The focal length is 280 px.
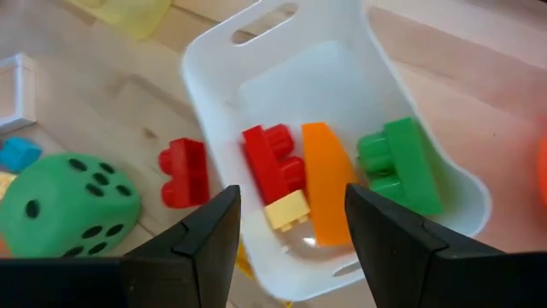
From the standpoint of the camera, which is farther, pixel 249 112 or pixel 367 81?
pixel 249 112

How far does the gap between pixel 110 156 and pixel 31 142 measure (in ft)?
0.41

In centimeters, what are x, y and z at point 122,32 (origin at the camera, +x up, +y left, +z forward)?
(14.6, 18.2, 33.7)

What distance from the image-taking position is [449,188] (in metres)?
0.17

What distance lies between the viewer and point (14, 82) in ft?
1.14

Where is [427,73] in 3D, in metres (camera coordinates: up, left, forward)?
(0.069, -0.136, 0.240)

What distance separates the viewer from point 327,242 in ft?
0.67

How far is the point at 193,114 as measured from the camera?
11.55 inches

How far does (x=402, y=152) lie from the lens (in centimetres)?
18.1

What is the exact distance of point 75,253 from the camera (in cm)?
24.3

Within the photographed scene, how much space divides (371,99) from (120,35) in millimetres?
303

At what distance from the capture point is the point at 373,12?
0.26 m

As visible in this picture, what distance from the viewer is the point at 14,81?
347 mm

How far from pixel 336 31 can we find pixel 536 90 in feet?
0.54

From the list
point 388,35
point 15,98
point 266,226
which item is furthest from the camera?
point 15,98

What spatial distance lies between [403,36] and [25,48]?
0.48 metres

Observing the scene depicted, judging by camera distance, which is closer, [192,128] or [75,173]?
[75,173]
